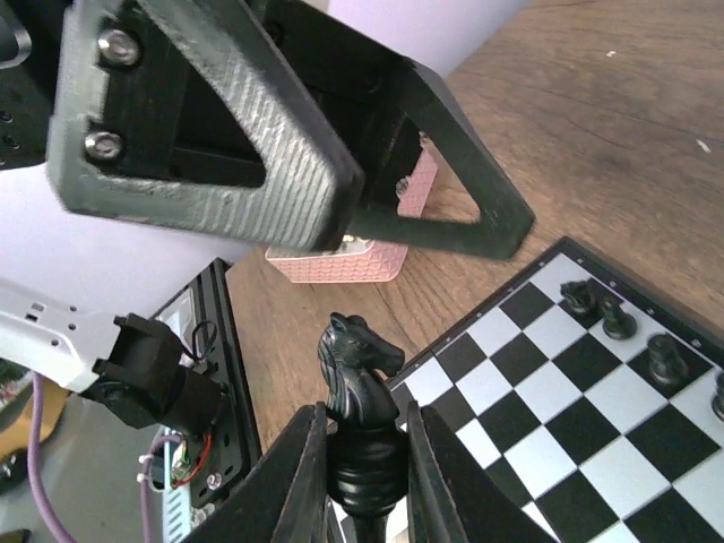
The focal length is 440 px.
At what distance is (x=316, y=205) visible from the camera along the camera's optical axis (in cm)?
6.9

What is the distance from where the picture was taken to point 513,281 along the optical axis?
0.358m

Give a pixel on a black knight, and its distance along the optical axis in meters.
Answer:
(360,407), 0.088 meters

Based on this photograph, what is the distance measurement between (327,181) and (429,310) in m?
0.353

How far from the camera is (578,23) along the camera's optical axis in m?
0.535

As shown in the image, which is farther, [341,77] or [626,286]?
[626,286]

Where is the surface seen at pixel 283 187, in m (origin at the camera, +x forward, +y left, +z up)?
(0.072, 0.013, 0.014)

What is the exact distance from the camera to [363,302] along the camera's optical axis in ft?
1.535

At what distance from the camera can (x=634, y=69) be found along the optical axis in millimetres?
436

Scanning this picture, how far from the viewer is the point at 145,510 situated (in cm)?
46.3

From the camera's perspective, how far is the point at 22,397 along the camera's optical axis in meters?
0.725

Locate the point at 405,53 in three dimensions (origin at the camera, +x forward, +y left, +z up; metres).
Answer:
(0.678, -0.071, 0.336)

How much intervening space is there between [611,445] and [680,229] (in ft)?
0.562

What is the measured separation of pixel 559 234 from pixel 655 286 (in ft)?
0.294

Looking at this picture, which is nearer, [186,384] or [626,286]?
[626,286]

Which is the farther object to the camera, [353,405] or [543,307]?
[543,307]

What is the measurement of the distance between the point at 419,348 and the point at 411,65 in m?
0.284

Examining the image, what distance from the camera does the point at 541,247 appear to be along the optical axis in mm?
378
